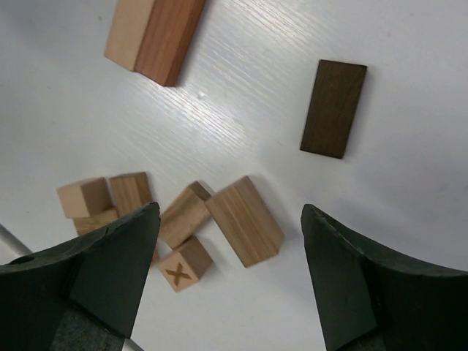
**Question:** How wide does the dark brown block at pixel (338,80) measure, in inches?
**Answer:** About 1.1 inches.

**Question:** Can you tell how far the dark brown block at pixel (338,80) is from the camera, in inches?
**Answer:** It's 7.0 inches away.

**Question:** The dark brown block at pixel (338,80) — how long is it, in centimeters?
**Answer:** Best guess, 5.8 centimeters.

